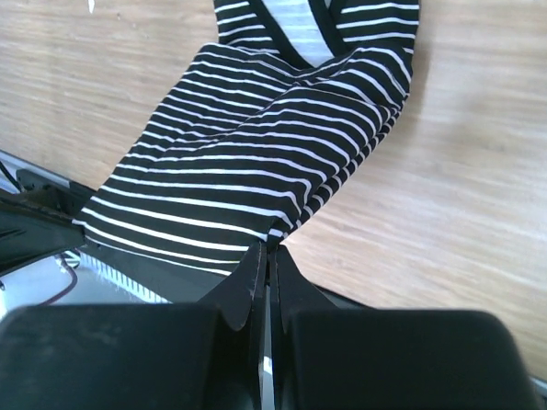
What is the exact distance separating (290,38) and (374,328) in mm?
281

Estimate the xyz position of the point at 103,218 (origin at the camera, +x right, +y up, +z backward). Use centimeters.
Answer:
(-10.9, -0.8, -23.1)

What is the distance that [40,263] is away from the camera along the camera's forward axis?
61.8 centimetres

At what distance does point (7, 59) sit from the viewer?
0.505 m

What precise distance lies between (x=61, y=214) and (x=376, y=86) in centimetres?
22.6

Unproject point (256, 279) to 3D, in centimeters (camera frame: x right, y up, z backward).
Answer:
(-0.4, -2.0, -9.6)

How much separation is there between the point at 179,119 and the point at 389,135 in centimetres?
15.4

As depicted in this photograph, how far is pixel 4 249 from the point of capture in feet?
0.759

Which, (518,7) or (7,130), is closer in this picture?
(518,7)

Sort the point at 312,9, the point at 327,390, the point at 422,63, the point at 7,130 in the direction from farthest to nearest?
the point at 7,130 > the point at 312,9 > the point at 422,63 > the point at 327,390

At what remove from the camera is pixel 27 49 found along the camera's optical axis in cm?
47.5

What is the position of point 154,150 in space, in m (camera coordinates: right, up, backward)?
(-0.080, 0.037, -0.243)

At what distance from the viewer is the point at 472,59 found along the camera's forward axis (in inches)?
8.93

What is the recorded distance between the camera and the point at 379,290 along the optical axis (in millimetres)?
307

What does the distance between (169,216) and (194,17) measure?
22.1 centimetres

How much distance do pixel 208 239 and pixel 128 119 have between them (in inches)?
11.57

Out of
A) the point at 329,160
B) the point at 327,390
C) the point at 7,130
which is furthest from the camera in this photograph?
the point at 7,130

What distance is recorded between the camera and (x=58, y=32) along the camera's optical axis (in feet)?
1.417

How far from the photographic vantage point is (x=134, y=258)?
0.471 metres

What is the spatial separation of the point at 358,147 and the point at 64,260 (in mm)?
543

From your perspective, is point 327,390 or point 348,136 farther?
point 348,136

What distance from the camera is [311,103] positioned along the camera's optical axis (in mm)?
206

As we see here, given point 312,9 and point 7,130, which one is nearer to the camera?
point 312,9
